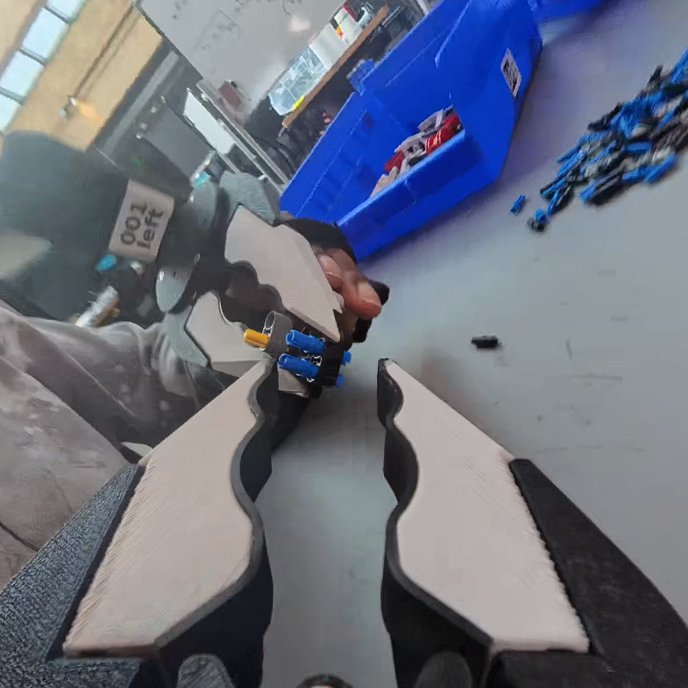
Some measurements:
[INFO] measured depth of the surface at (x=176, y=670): 0.057 metres.
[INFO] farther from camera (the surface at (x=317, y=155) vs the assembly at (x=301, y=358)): The surface at (x=317, y=155).
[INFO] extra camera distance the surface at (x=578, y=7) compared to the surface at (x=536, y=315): 0.284 metres.
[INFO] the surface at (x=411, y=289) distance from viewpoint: 0.396 metres.
